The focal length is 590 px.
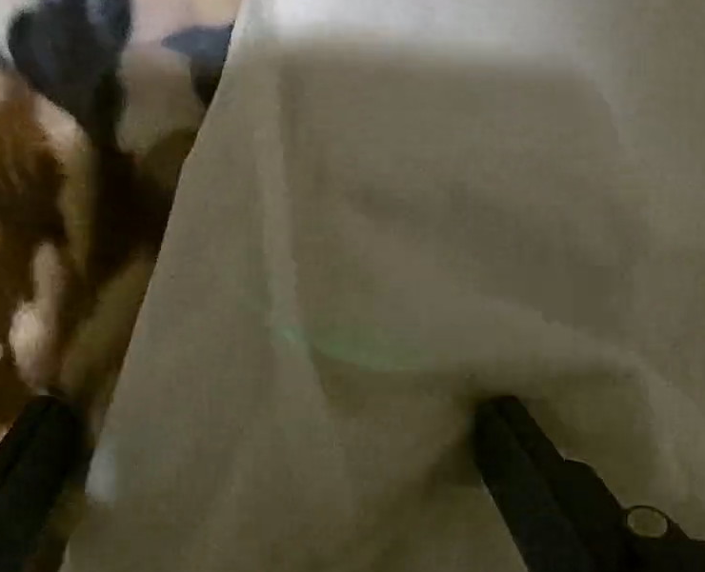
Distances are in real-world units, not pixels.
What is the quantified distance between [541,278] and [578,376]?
2.2cm

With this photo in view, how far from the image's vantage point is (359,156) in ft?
0.359

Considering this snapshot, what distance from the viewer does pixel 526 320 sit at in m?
0.112

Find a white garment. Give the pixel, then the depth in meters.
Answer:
(507, 187), 0.111 meters

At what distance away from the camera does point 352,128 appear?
0.360ft

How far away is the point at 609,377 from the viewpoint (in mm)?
113

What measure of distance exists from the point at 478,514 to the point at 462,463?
0.038 feet

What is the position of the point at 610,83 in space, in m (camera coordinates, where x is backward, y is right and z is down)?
(-0.118, 0.060, -0.044)

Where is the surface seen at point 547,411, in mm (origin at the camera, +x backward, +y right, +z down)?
(-111, 40, 26)

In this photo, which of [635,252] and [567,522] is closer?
[567,522]

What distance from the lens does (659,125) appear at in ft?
0.391

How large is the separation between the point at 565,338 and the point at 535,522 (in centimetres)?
4.0

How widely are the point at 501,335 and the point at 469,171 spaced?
0.106 feet

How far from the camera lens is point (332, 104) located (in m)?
0.110

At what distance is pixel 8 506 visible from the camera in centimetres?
7.4

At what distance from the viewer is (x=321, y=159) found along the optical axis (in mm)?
109
